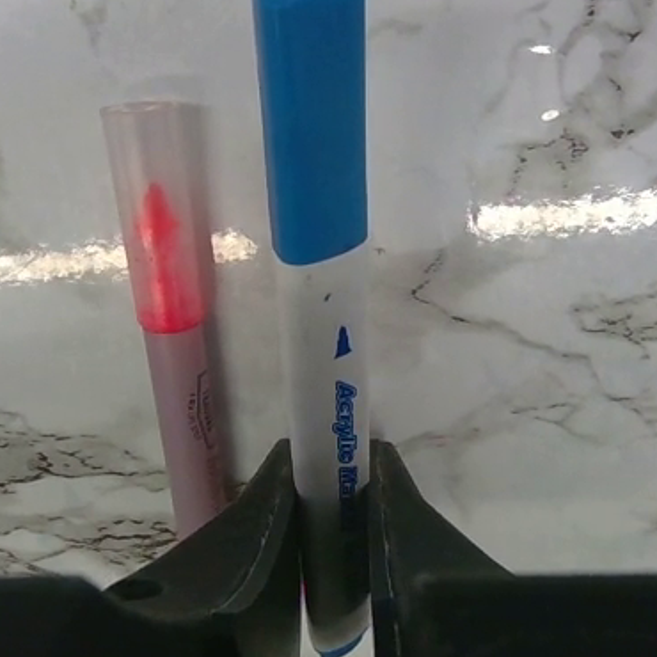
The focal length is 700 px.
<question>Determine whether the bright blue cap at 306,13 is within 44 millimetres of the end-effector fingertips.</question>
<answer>no</answer>
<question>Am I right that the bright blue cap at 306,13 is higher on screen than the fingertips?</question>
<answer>yes</answer>
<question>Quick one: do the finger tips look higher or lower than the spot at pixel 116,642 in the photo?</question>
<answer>higher</answer>
